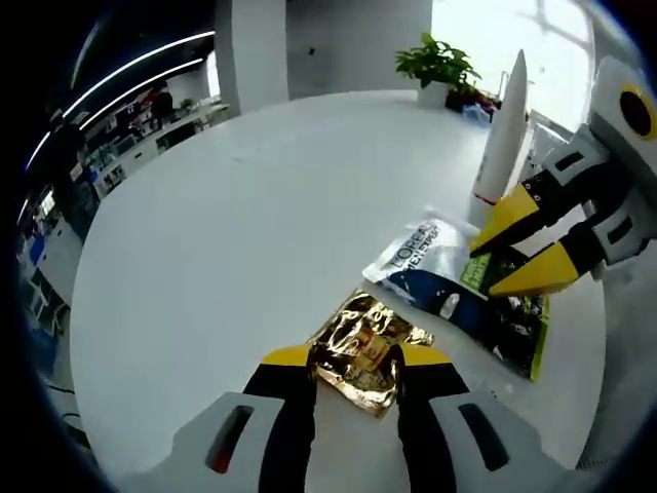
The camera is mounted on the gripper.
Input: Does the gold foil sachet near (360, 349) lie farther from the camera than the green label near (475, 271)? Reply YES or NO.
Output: NO
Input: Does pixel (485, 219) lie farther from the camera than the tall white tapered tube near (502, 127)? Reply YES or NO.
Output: YES
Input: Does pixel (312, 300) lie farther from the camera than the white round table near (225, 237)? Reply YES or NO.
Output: NO
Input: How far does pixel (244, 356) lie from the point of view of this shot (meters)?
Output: about 0.119 m
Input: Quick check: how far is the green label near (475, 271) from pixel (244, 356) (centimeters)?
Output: about 18.4 cm
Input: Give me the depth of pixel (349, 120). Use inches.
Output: about 18.8 in
